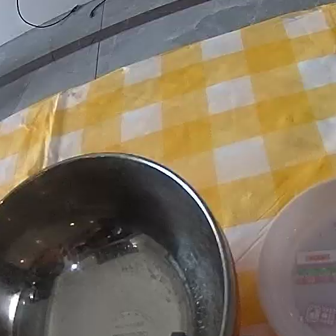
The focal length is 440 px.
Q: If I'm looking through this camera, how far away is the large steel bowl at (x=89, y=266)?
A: 7 inches
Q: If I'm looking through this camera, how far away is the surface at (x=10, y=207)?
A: 7 inches
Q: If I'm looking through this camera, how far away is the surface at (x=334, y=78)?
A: 11 inches
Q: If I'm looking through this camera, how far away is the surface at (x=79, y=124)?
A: 13 inches
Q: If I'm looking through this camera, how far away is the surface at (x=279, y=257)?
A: 8 inches
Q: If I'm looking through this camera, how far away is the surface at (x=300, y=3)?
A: 39 inches
